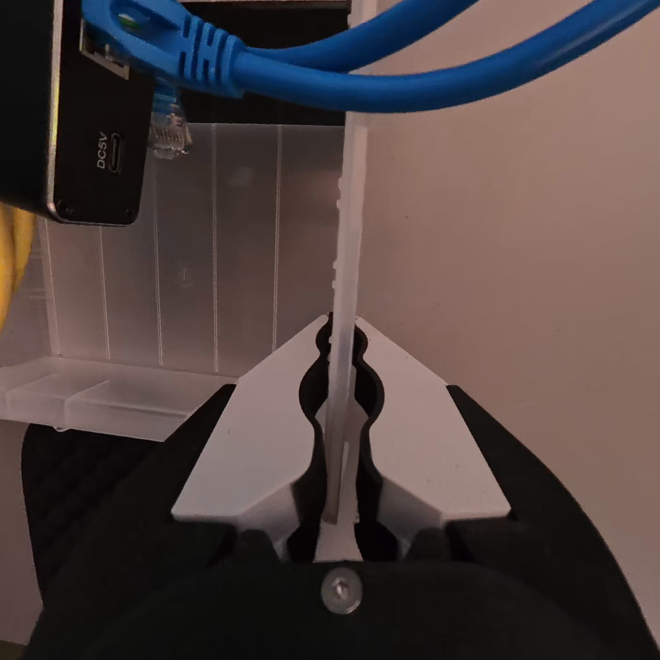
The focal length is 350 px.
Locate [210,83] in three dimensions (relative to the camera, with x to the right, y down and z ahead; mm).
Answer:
(-23, -47, 71)

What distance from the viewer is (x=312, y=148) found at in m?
0.18

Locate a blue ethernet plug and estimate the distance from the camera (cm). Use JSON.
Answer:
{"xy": [166, 36], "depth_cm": 6.8}

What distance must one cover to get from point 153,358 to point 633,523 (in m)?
0.28

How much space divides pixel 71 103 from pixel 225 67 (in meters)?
0.03

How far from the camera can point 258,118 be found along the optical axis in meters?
0.16

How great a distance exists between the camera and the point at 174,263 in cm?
20.2

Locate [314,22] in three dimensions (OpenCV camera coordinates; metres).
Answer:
(-0.004, -0.086, 0.104)

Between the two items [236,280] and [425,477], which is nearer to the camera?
[425,477]

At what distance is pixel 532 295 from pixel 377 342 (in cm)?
10.2

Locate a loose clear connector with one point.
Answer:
[168, 130]

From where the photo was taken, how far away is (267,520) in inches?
2.57

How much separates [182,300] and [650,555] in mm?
290

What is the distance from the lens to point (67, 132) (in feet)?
0.24

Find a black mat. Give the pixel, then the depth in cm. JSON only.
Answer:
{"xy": [67, 472], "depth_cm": 21.4}

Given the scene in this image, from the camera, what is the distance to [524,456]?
7.2 cm

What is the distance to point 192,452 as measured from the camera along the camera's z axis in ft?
0.25

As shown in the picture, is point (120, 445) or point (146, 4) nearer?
point (146, 4)

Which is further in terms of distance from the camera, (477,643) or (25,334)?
(25,334)

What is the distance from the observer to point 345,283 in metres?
0.10
